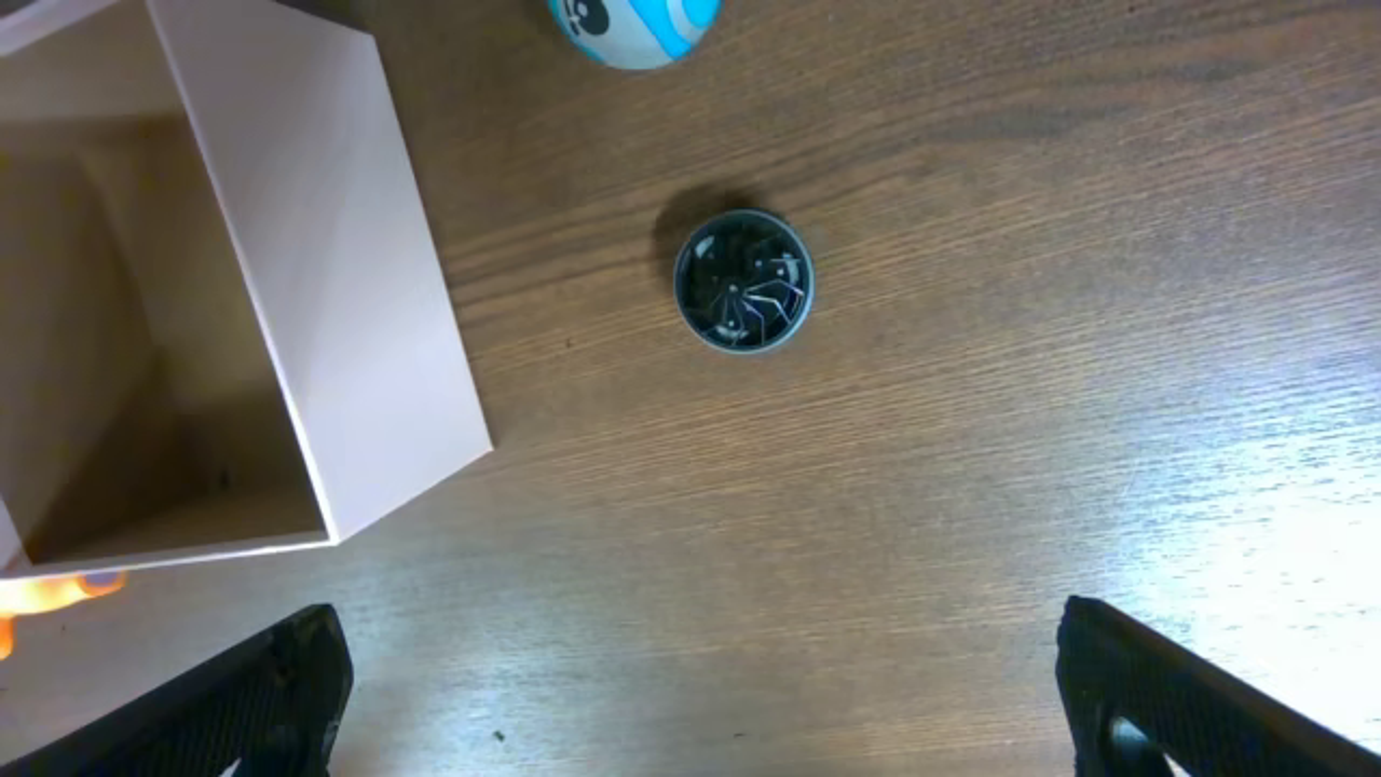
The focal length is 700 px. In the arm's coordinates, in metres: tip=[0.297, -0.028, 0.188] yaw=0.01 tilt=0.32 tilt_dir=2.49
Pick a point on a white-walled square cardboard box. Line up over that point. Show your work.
White-walled square cardboard box: pixel (242, 402)
Spot straight below the gripper: (812, 361)
Error right in the picture ~ -0.290 m
Error up in the picture ~ -0.038 m
Picture right, in the arm's axes = (cos(yaw), sin(yaw)) = (cos(0.01), sin(0.01)) = (1.000, 0.010)
Picture up, in the arm's axes = (-sin(yaw), cos(yaw)) = (-0.010, 1.000)
Move = error right * picture right + error up * picture up = -0.290 * (1.000, 0.010) + (-0.038) * (-0.010, 1.000) = (-0.290, -0.041) m
New position = tip + move = (0.297, -0.028) + (-0.290, -0.041) = (0.007, -0.069) m
Length of the move = sqrt((-0.290)**2 + (-0.041)**2) = 0.293 m
Lined up already (within 0.02 m)? 0.293 >= 0.02, so no
